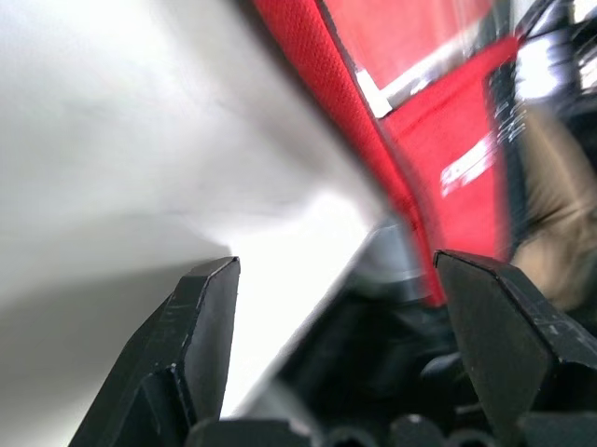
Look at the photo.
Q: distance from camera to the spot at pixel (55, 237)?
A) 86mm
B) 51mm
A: A)
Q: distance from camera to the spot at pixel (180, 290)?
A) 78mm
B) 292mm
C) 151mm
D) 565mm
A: A)
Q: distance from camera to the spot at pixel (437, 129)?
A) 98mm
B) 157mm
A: B)
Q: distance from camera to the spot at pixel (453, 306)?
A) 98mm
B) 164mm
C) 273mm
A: A)
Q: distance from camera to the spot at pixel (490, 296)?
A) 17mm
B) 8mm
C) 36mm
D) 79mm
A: D)
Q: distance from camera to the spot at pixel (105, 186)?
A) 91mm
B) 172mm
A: A)
